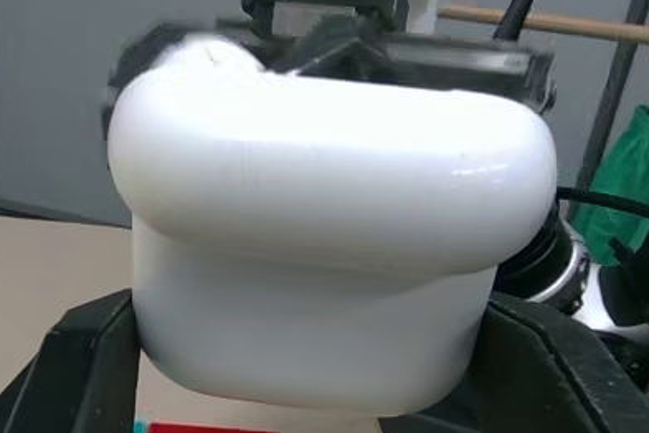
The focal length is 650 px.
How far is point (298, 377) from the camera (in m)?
0.093
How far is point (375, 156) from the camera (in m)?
0.070
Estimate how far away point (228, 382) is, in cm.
9.5
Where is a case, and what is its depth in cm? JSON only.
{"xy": [332, 240], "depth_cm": 7.4}
